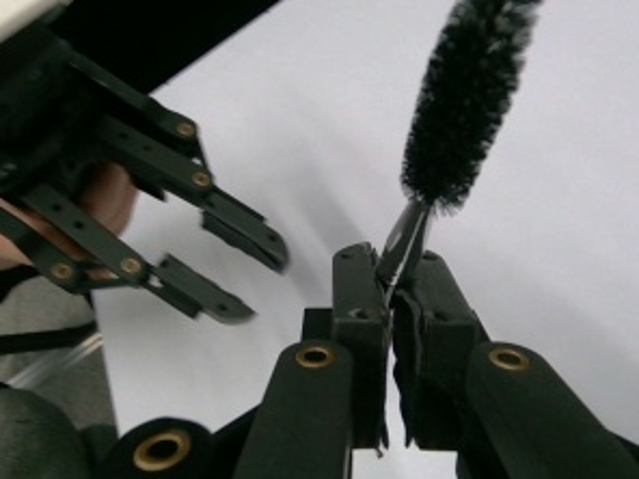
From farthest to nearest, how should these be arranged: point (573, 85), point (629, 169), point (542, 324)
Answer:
1. point (573, 85)
2. point (629, 169)
3. point (542, 324)

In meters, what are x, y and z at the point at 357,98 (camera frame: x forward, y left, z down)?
(0.337, -0.027, -0.101)

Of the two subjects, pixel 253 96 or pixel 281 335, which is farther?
pixel 253 96

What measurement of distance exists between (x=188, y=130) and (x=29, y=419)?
0.245 meters

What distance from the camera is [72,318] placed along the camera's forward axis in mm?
1272

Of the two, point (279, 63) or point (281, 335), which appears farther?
point (279, 63)

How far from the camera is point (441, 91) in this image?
7.0 cm

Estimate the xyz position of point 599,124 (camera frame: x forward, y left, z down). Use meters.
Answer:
(0.240, -0.146, -0.060)

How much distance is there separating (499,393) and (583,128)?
0.228m

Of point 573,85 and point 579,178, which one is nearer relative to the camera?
point 579,178

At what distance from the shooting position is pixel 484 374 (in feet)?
0.219

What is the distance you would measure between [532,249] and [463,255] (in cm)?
3.2

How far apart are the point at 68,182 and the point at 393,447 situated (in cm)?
17.6

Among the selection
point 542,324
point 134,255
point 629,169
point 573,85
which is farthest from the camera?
point 573,85

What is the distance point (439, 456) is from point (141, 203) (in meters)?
0.293

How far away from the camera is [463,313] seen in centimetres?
7.8

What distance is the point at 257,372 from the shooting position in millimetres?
246

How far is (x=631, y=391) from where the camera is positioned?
0.171 meters

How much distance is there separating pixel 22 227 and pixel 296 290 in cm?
13.7

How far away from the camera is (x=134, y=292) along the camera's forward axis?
12.71 inches

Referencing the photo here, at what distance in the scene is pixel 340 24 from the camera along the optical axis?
400mm

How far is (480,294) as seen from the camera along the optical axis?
217mm

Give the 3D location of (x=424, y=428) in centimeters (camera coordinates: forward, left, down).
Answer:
(7.8, -1.8, 3.2)
